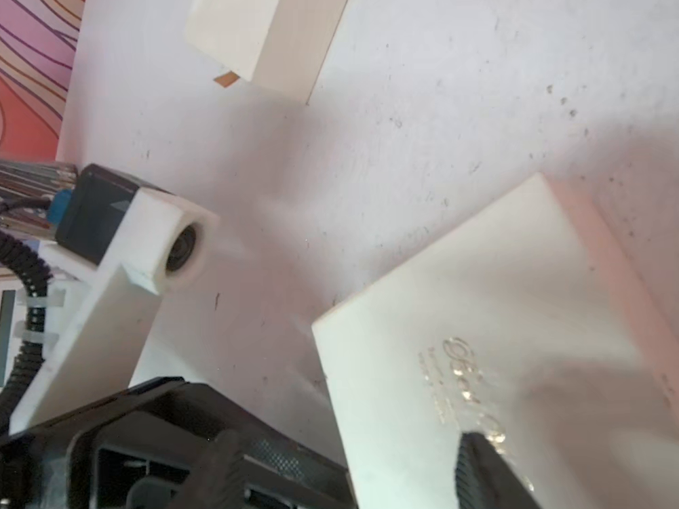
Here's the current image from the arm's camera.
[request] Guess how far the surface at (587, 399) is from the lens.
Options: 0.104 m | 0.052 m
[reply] 0.104 m
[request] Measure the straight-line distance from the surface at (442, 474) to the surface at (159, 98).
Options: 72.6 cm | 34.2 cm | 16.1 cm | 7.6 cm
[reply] 34.2 cm
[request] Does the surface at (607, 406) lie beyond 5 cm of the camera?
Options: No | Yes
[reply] Yes
